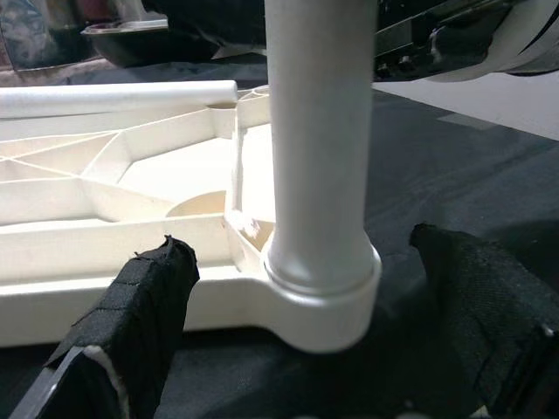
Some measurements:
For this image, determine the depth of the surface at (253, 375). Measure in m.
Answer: 0.146 m.
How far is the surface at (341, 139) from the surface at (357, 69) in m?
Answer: 0.020 m.
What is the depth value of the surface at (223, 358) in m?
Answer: 0.153 m.
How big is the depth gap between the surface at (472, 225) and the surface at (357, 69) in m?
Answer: 0.133 m.
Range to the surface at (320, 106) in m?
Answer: 0.100 m.
